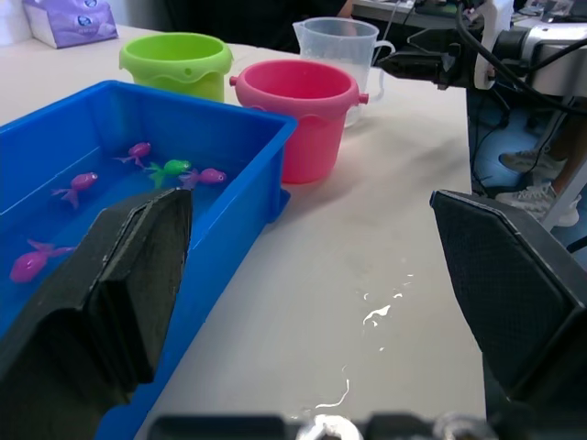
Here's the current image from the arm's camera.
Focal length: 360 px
Euclidean distance the surface at (366, 181) to the surface at (291, 203): 9.1 centimetres
Euclidean distance the surface at (84, 150) to the surface at (501, 71): 38.6 centimetres
Euclidean distance the surface at (447, 221) to the surface at (231, 203): 12.7 centimetres
far object the surface at (538, 189) vs the surface at (501, 71): the surface at (538, 189)
